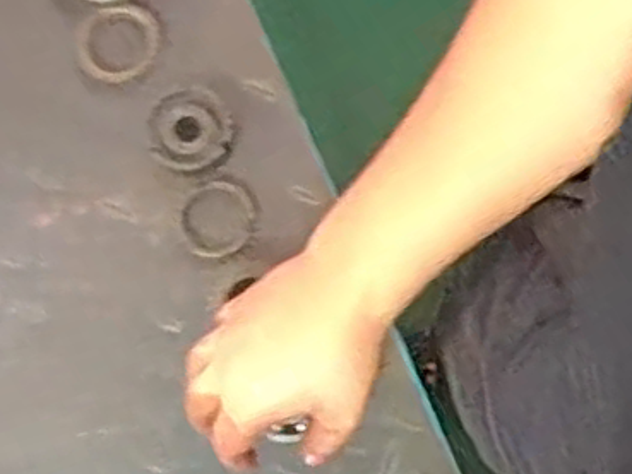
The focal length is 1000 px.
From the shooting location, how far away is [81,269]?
2.170ft

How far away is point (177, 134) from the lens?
25.75 inches

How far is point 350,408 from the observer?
50.9 cm

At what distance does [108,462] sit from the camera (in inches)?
25.43

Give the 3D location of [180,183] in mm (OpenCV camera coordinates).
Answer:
(-87, -34, 656)

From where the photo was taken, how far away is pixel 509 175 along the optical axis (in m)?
0.429

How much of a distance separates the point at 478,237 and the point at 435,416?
0.629 ft

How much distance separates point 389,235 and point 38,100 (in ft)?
1.090

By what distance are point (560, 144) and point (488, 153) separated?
0.032 m

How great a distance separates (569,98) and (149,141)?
1.090 feet

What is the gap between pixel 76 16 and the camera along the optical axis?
683 mm

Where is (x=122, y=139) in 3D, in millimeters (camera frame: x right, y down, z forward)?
(-127, -64, 666)

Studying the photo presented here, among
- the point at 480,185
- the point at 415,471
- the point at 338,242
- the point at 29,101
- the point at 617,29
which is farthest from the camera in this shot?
the point at 29,101

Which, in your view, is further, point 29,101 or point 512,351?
point 29,101

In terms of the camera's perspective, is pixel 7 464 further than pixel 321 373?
Yes

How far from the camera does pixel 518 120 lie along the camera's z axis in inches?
16.29

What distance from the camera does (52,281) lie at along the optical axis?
2.176ft

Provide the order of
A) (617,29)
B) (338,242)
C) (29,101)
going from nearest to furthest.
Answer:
1. (617,29)
2. (338,242)
3. (29,101)

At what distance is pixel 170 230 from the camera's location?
25.89 inches

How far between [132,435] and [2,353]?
0.330 feet

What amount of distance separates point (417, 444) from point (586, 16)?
0.320m

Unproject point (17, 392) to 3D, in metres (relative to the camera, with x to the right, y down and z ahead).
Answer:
(-0.190, 0.099, 0.658)

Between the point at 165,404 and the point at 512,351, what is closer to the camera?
the point at 512,351
